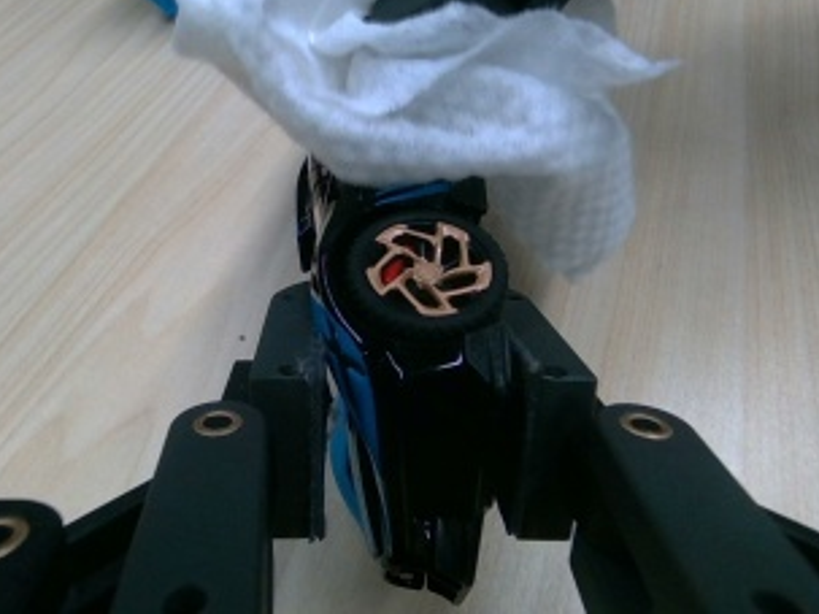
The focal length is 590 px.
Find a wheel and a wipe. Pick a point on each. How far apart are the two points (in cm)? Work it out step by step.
Wheel: pixel (425, 263), depth: about 7.0 cm
Wipe: pixel (450, 93), depth: about 7.8 cm
Difference across the image: about 2.4 cm
Depth difference = 7.8 - 7.0 = 0.8 cm
Total distance = sqrt(difference across the image^2 + depth difference^2) = sqrt(2.4^2 + 0.8^2) = 2.5 cm
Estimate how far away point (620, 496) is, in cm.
6.0
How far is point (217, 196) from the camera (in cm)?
19.1
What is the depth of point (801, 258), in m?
0.15
